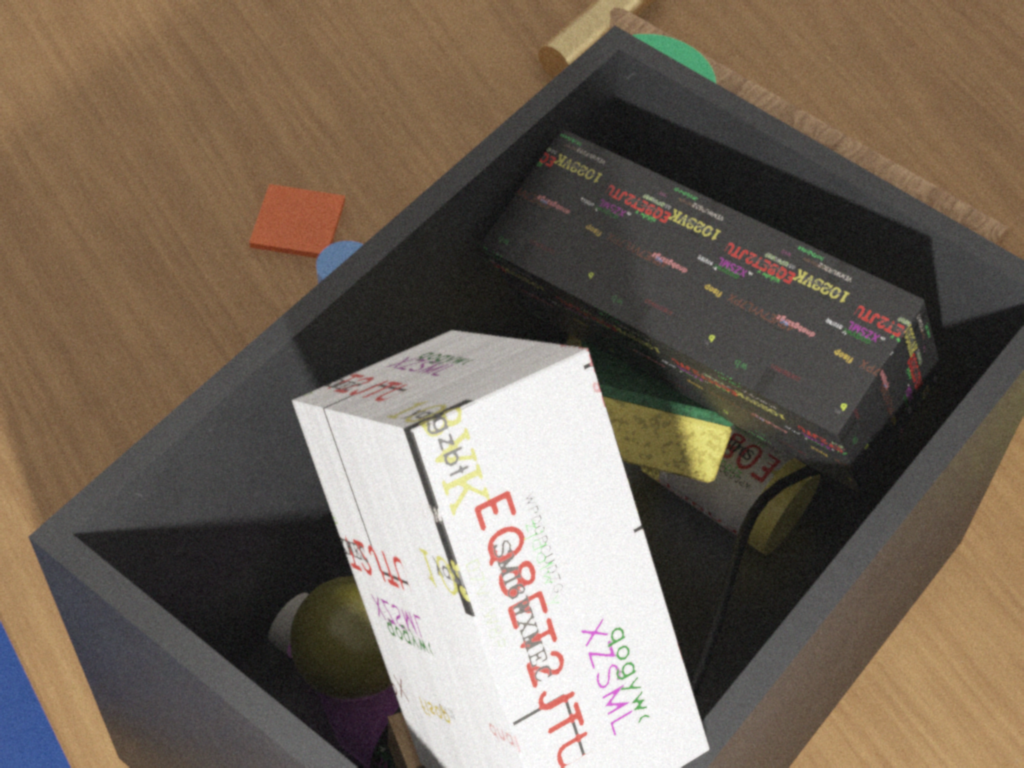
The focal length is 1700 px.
farther from camera (the box at (x=718, y=307) vs the tile at (x=297, y=221))	the tile
the surface at (x=635, y=63) z-depth	82.7 cm
the ball at (x=338, y=643) depth from viewpoint	75.2 cm
the surface at (x=489, y=262) observed depth	84.4 cm
the surface at (x=124, y=754) depth value	82.6 cm
the tile at (x=297, y=221) to the surface at (x=489, y=262) dist	23.3 cm
the surface at (x=697, y=307) z-depth	75.1 cm
